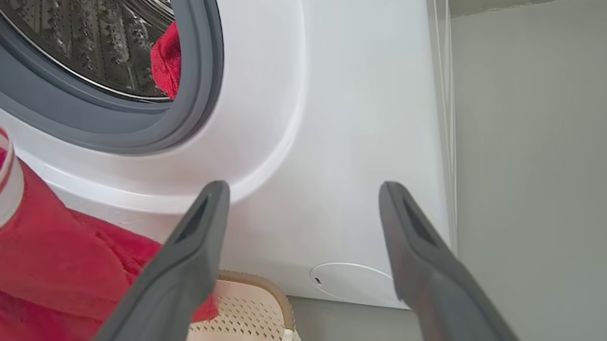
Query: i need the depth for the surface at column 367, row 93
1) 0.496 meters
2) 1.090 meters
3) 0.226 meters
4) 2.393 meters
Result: 3
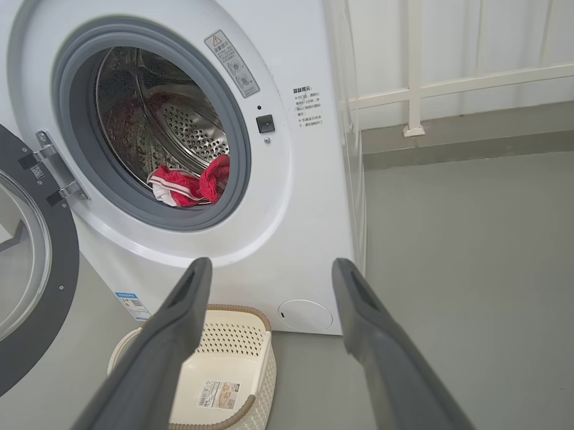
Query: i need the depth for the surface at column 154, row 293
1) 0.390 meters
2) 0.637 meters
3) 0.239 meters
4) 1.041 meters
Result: 2
